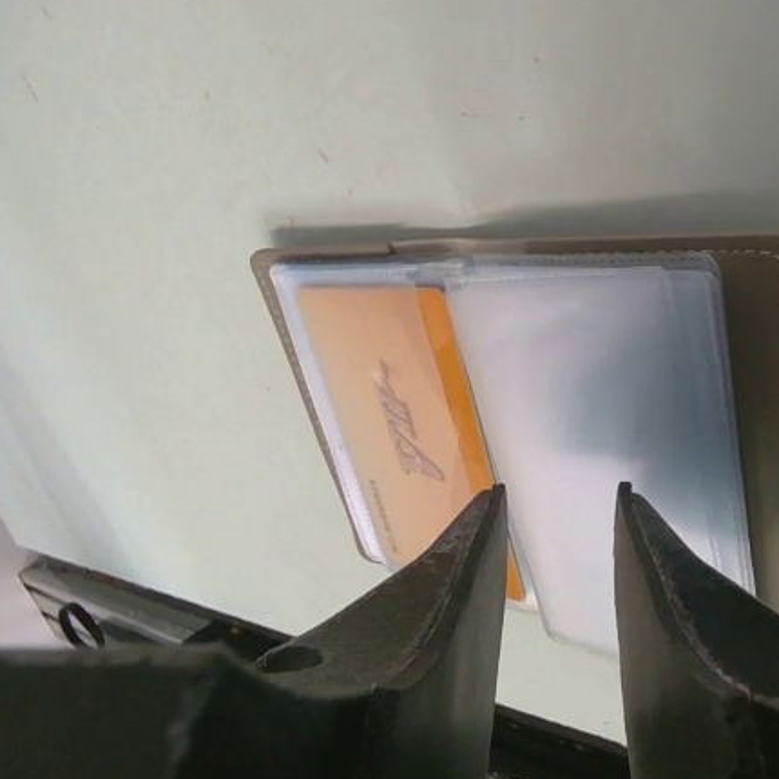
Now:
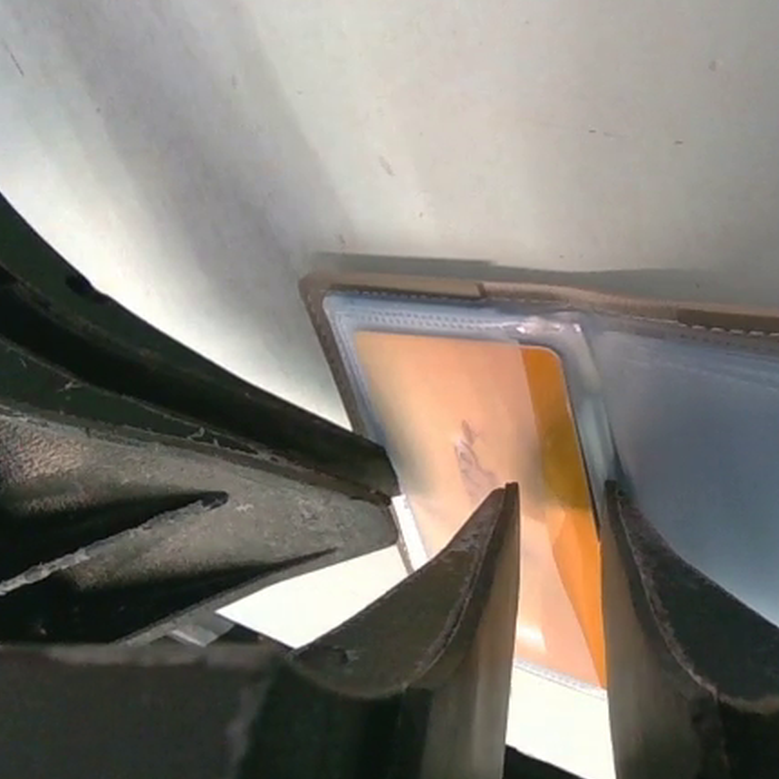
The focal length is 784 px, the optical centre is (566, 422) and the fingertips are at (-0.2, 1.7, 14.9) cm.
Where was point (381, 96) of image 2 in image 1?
[317, 99]
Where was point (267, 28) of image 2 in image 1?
[232, 49]
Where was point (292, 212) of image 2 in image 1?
[253, 200]
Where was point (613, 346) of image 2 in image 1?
[483, 280]
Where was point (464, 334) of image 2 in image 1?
[377, 283]
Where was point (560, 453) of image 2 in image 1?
[449, 373]
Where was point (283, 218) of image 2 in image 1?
[246, 205]
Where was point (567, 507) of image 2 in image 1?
[458, 421]
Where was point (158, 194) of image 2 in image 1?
[148, 195]
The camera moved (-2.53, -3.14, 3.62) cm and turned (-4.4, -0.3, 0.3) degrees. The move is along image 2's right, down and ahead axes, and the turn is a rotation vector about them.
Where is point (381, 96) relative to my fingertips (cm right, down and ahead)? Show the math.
Match in image 1: (317, 99)
Lens distortion: small
Without the rotation = (317, 99) rotated by (4.4, 0.3, -0.3) degrees = (311, 28)
Disparity in x = 311 − 381 = -70 px
Pixels from centre = 311 − 566 = -255 px
Depth = (focal length × move right − pixels from centre × move ahead) / disparity = (784 × (-2.53) − (-255) × 3.62) / (-70) = (-1983.52 − (-923.1)) / (-70) = -1060.42 / (-70) = 15.1 cm
Right of the camera = (x − centre x) × depth / focal length = (381 − 566) × 15.1 / 784 = -3.6 cm
Down from the camera = (y − centre y) × depth / focal length = (96 − 422) × 15.1 / 784 = -6.3 cm
From the fingertips = (right, down, depth) − fingertips = (-3.6, -6.3, 15.1) − (-0.2, 1.7, 14.9) = (-3.4, -8.0, 0.2) cm
Between the fingers? no
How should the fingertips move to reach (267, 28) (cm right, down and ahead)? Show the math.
Match in image 1: (232, 49)
Lens distortion: small
Without the rotation = (232, 49) rotated by (4.4, 0.3, -0.3) degrees = (221, -25)
Disparity in y = -25 − 28 = -53 px
Pixels from centre = -25 − 422 = -447 px
Depth = (focal length × move down − pixels from centre × move ahead) / disparity = (784 × (-3.14) − (-447) × 3.62) / (-53) = (-2461.76 − (-1618.14)) / (-53) = -843.62 / (-53) = 15.9 cm
Right of the camera = (x − centre x) × depth / focal length = (267 − 566) × 15.9 / 784 = -6.1 cm
Down from the camera = (y − centre y) × depth / focal length = (28 − 422) × 15.9 / 784 = -8.0 cm
From the fingertips = (right, down, depth) − fingertips = (-6.1, -8.0, 15.9) − (-0.2, 1.7, 14.9) = (-5.9, -9.7, 1.0) cm
Between the fingers? no
